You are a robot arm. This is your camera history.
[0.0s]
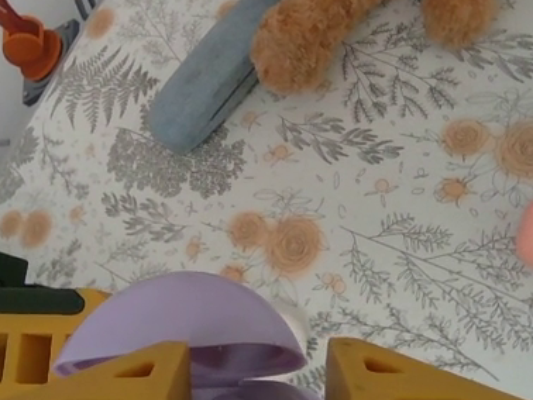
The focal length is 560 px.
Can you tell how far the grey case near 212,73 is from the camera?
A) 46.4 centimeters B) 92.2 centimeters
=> A
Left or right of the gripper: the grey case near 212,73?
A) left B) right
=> A
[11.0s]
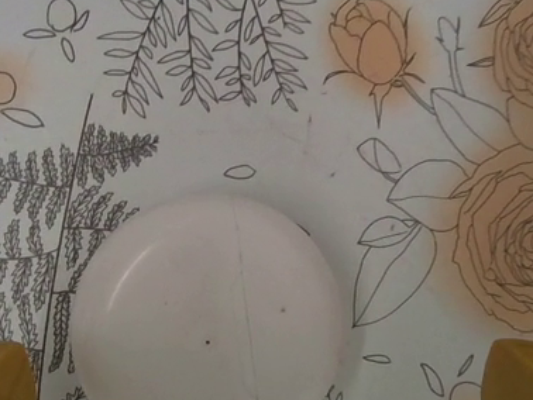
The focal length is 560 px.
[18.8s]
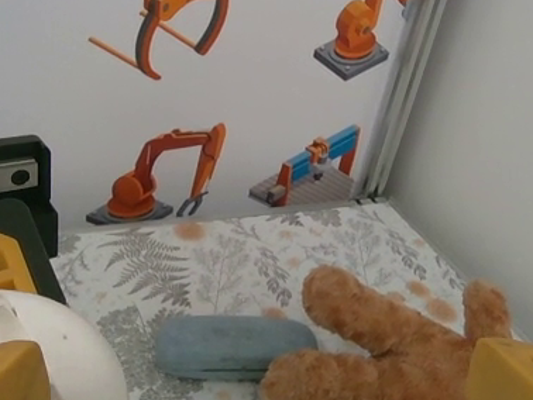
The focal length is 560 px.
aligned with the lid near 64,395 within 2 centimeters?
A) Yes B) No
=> B
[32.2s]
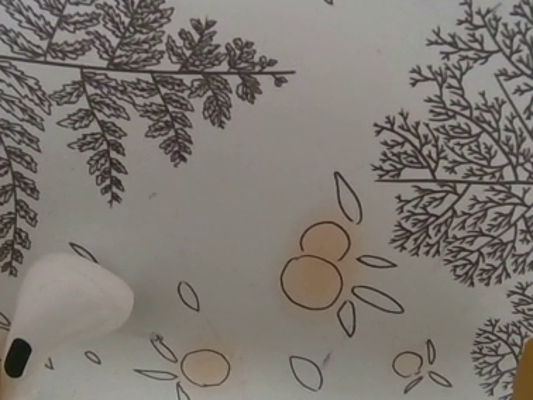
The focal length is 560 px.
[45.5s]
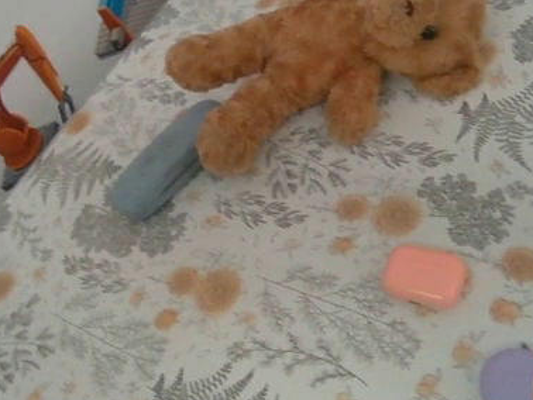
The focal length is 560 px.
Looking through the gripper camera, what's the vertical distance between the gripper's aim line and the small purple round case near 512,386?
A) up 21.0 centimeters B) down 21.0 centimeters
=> B
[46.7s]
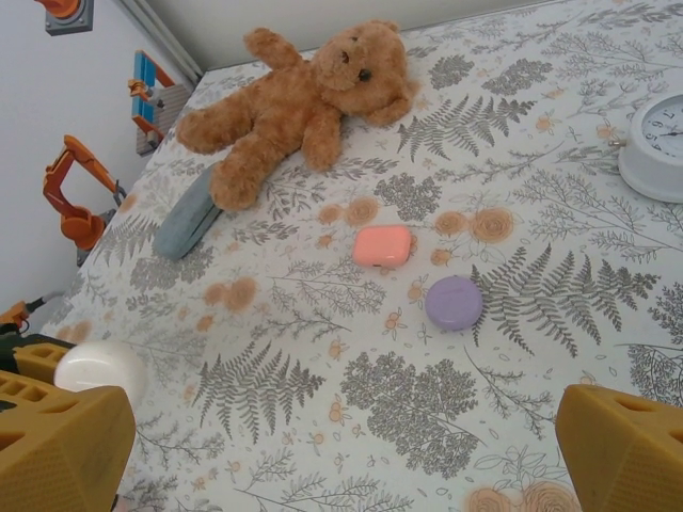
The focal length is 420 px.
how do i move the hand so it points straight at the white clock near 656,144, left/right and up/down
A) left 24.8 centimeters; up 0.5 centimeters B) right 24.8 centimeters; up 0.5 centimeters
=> B
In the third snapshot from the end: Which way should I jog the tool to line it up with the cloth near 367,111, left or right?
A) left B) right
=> B
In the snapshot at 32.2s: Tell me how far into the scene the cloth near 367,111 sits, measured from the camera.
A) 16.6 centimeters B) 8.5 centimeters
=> B
